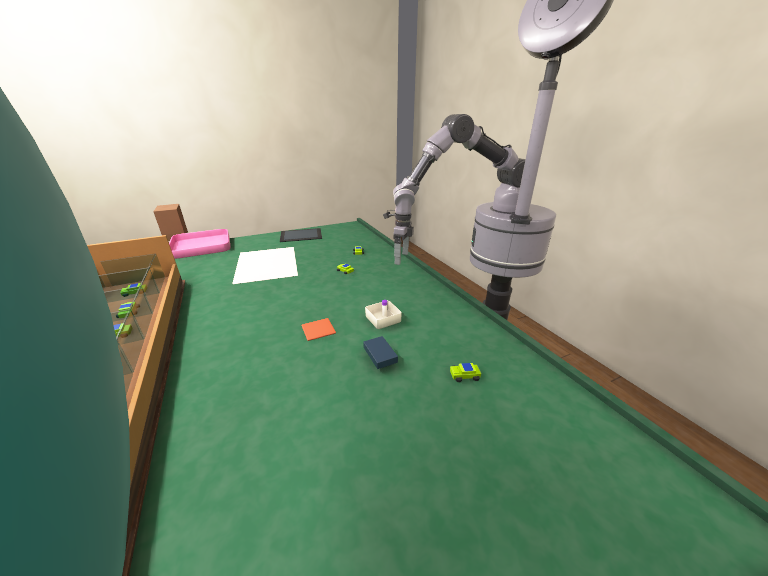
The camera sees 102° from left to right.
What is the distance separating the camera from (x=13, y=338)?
10.8 centimetres

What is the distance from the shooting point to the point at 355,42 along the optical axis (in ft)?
9.445

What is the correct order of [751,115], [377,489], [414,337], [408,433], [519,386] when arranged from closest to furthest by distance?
1. [377,489]
2. [408,433]
3. [519,386]
4. [414,337]
5. [751,115]

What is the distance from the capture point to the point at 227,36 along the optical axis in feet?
8.176

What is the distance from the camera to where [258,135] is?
2.871m

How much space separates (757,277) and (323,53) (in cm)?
335.3

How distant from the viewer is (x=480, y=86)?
8.747 feet

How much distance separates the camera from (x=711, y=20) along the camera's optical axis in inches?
54.97

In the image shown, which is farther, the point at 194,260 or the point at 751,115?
the point at 194,260

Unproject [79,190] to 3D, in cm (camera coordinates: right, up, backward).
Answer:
(-245.0, 78.5, -251.4)

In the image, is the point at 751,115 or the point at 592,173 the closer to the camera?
the point at 751,115

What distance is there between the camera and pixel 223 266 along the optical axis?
73.56 inches

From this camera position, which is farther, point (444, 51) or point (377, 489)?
point (444, 51)

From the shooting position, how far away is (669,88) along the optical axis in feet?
5.155

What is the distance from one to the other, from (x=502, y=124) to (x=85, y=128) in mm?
3241

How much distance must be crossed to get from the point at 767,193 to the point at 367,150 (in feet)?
9.572

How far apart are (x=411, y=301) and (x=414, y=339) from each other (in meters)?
0.293

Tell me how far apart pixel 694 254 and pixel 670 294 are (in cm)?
24.7

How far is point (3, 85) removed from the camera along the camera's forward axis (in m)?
2.122

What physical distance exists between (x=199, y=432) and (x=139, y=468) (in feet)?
0.476

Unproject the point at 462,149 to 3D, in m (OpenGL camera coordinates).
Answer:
(0.761, 1.343, -3.029)

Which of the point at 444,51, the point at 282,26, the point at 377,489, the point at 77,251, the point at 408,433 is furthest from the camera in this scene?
the point at 444,51

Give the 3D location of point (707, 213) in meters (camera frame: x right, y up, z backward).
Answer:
(1.594, 0.367, -1.540)
